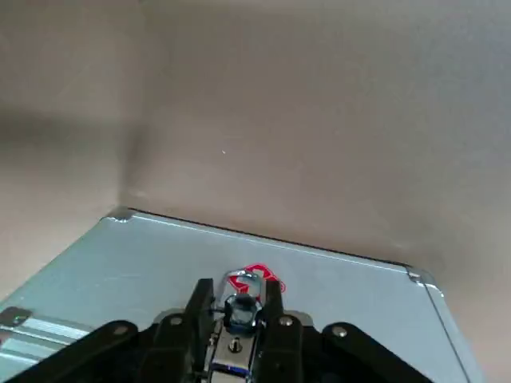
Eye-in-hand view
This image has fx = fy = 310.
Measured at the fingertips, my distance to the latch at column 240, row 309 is 2 centimetres.
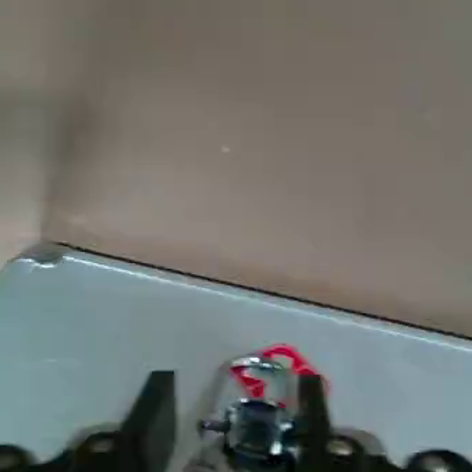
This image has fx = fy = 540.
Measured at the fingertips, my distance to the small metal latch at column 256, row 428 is 1 centimetre.
